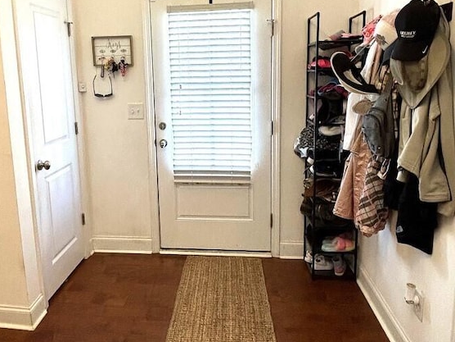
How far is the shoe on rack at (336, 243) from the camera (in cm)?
255.5
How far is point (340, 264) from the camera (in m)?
2.627
